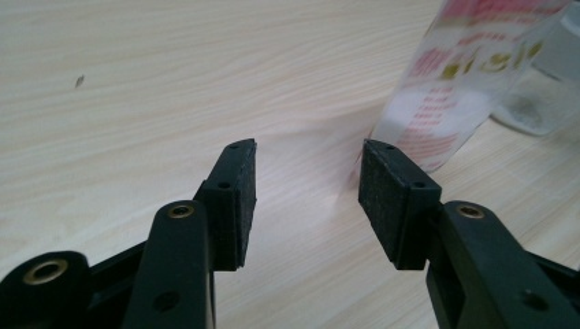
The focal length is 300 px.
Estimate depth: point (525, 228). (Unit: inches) 9.8
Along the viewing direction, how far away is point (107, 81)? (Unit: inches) 10.8
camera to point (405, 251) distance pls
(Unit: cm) 8.4
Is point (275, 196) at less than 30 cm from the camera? Yes.
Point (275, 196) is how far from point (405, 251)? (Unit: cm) 15.4
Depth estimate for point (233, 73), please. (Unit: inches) 12.1
